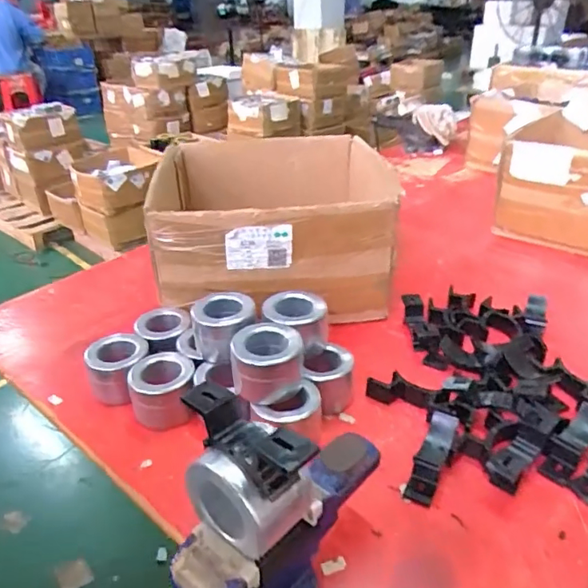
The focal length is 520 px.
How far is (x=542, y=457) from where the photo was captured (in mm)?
506

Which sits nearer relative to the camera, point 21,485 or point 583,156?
point 583,156

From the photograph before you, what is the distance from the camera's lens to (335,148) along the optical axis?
90.3cm

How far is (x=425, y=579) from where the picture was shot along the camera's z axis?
0.41m

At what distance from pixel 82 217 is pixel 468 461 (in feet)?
7.75

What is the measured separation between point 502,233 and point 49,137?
234.1cm

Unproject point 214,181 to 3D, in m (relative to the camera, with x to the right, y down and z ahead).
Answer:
(-0.152, -0.214, 0.994)

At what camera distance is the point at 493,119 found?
49.34 inches

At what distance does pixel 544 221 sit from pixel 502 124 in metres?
0.45

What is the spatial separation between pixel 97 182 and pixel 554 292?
193.2 cm

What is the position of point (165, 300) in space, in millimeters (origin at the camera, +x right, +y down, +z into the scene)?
(-167, 9, 678)

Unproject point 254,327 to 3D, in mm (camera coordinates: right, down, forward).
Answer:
(-41, 35, 536)

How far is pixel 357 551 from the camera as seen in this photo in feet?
1.42

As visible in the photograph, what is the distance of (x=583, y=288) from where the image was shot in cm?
77.7

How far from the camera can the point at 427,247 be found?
3.082 ft

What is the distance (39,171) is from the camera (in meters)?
2.57

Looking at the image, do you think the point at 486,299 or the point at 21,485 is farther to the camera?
the point at 21,485

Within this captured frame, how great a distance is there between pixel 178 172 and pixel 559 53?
1.49 m

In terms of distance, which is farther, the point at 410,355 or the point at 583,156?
the point at 583,156

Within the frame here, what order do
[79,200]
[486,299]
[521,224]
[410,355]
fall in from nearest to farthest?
[410,355]
[486,299]
[521,224]
[79,200]

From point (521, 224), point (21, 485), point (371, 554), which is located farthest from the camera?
point (21, 485)

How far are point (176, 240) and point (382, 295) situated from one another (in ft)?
0.92

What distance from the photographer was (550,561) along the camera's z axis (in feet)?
1.37
